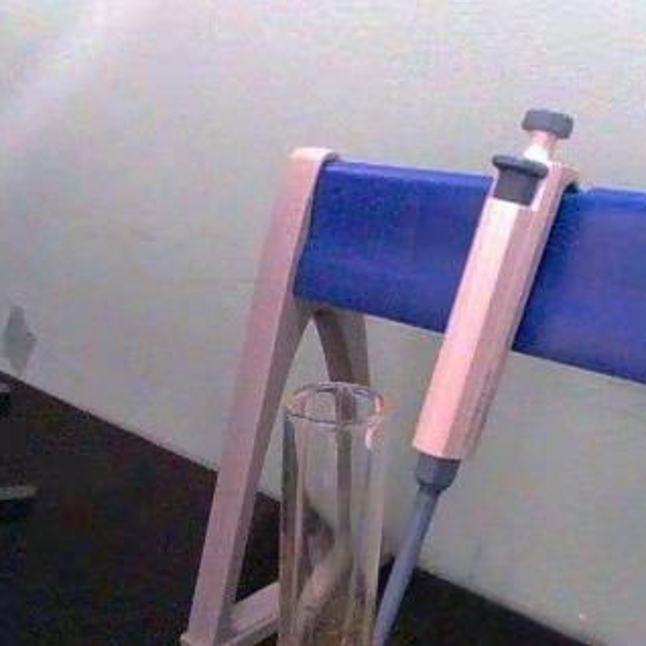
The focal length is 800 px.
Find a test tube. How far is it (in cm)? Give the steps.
Position in the image: (324, 519)
Edge pixels: (280, 610), (371, 612)
Span in pixels = √((371 − 280)² + (612 − 610)²) = 91 px
True span ≈ 1.5 cm
Distance from the camera = focal length × true span ÷ span in pixels = 800 × 1.5 ÷ 91 = 13.2 cm
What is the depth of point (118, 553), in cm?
54.2
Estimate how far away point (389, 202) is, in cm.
36.2
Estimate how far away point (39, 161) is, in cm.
73.0
